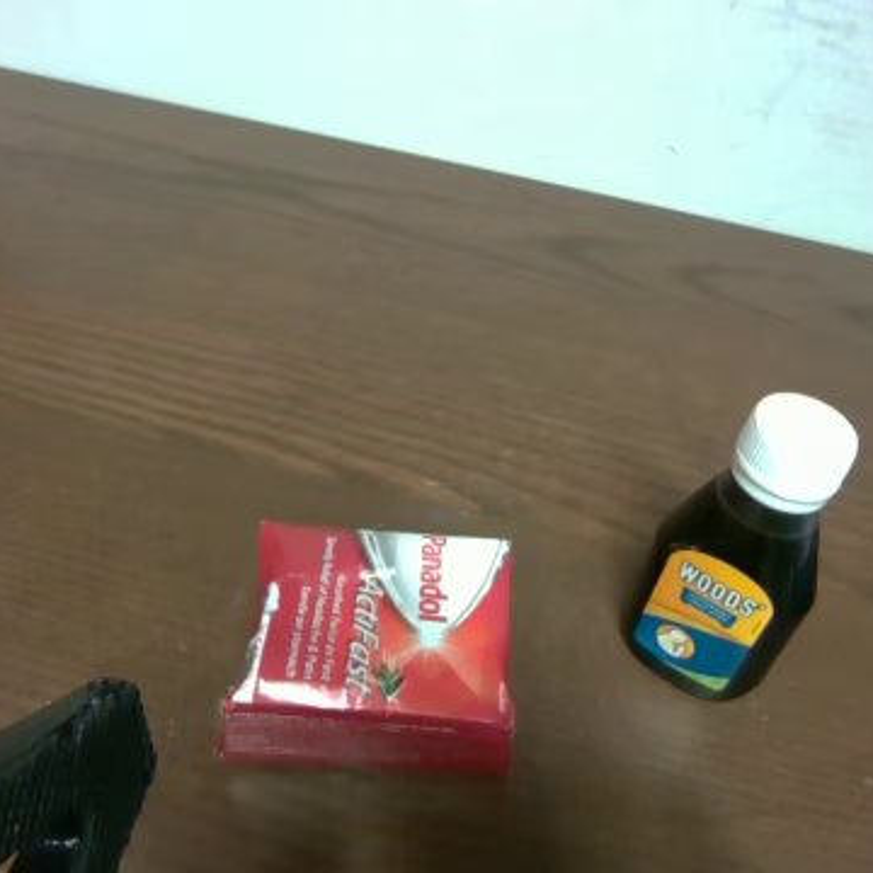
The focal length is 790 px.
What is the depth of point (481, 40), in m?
0.539
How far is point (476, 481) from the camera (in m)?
0.345
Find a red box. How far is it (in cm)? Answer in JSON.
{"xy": [377, 665], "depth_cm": 23.3}
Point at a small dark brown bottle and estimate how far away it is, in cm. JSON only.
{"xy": [721, 607], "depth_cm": 24.8}
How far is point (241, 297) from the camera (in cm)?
42.2
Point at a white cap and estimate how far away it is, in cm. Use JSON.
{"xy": [796, 449], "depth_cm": 21.4}
